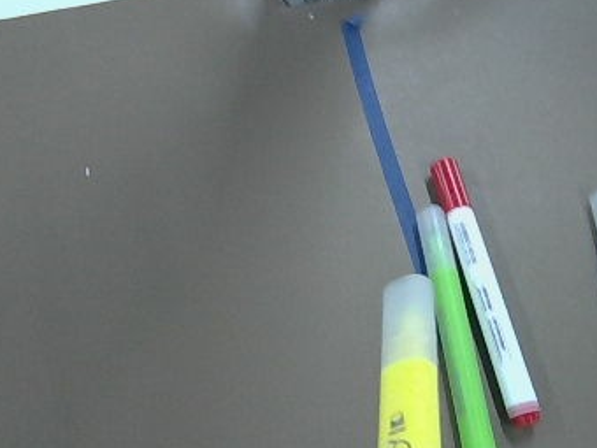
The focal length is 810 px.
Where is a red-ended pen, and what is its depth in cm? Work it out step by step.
Pixel: (487, 299)
Edges: (440, 161), (528, 424)
Size in the image = sqrt((528 - 440)^2 + (424 - 161)^2) = 277 px
Actual size: about 14.7 cm
Depth = focal length * actual size / size in the image = 810 * 14.7 / 277 = 43.0 cm
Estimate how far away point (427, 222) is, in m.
0.43
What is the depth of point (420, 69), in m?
0.48
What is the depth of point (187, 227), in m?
0.43
